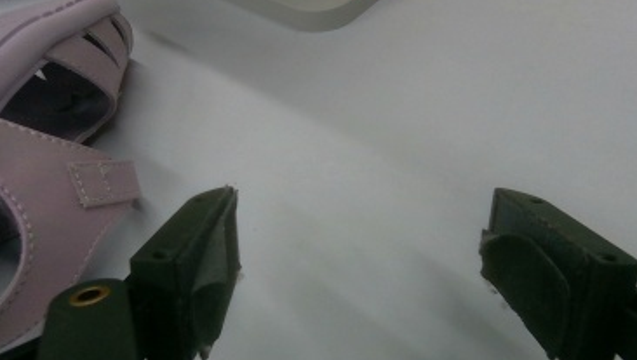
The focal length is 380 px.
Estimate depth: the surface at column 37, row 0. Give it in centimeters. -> Roughly 25.5 cm.
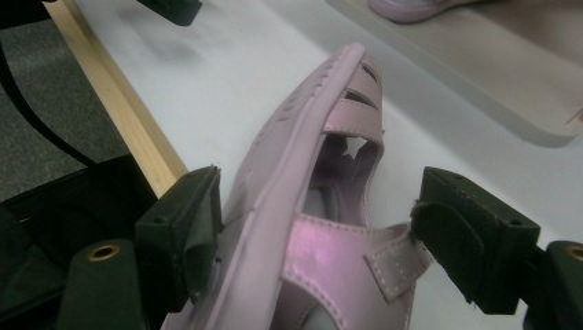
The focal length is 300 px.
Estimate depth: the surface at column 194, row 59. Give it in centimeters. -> Roughly 22.8 cm.
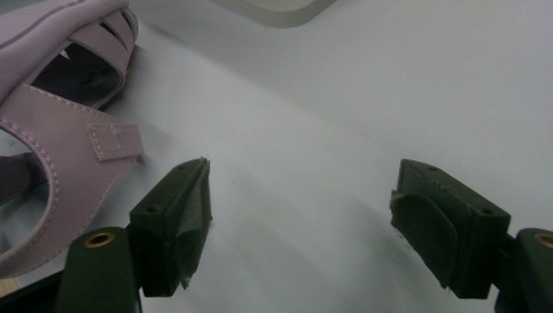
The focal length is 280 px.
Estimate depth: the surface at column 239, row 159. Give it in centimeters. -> Roughly 14.1 cm.
